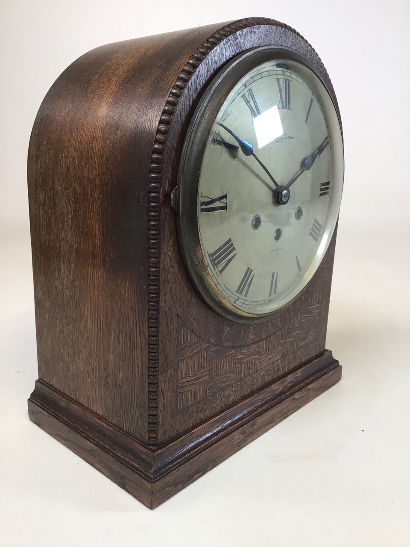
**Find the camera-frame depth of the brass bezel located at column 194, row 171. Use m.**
0.601 meters.

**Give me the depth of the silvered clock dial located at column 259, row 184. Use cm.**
65.5 centimeters.

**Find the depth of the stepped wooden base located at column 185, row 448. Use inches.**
26.2 inches.

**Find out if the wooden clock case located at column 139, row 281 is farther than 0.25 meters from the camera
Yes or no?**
Yes.

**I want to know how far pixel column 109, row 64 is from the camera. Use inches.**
25.9 inches.

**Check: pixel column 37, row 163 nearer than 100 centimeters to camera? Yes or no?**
Yes.

